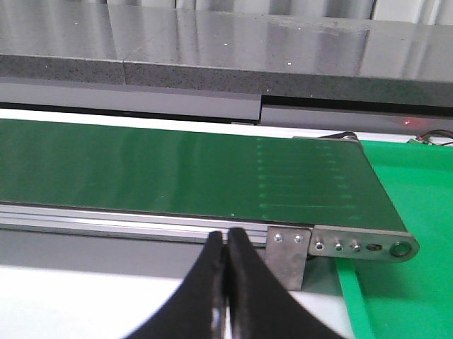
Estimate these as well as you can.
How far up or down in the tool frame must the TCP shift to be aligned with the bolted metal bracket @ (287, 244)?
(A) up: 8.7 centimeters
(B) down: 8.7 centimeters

B

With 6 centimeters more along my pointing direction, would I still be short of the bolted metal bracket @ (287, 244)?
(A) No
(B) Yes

B

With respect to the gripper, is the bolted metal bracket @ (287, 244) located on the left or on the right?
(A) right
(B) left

A

